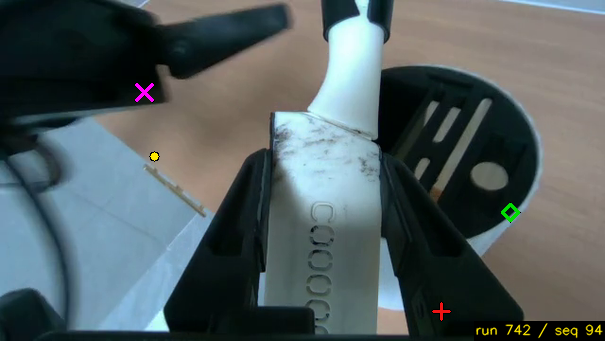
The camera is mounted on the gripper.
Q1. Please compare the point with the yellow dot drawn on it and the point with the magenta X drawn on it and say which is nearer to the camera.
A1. The point with the magenta X drawn on it.

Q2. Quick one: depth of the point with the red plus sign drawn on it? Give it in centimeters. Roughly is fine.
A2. 7 cm.

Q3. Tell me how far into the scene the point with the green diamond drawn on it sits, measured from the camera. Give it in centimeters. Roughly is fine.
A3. 17 cm.

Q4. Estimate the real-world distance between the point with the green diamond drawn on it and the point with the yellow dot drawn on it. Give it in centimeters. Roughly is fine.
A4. 56 cm.

